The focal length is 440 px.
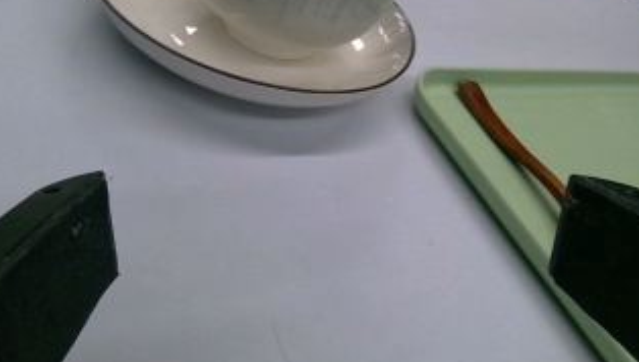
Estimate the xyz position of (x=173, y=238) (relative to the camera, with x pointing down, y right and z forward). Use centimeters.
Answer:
(2.3, -5.7, 16.8)

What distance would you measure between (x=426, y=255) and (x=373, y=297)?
3.8cm

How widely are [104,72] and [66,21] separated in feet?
0.158

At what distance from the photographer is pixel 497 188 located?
22.6 centimetres

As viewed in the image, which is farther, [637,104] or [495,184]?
[637,104]

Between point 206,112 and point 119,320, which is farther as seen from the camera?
point 206,112

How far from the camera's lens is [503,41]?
1.272 ft

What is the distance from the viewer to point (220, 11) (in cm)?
21.6

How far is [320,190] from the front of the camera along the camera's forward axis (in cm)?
20.9

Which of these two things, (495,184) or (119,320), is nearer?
(119,320)

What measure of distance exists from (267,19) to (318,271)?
11.6 cm

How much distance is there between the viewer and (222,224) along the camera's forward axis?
0.591 ft

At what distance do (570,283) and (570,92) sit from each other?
314mm

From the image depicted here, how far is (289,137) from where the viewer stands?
8.90 inches

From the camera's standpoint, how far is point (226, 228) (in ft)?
0.589

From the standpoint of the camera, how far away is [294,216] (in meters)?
0.194

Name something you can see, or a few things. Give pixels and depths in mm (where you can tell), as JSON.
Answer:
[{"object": "spoon handle", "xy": [509, 141], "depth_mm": 267}, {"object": "matching white saucer", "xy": [163, 29]}]

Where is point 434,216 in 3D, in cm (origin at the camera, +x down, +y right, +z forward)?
(1.7, 5.6, 22.1)
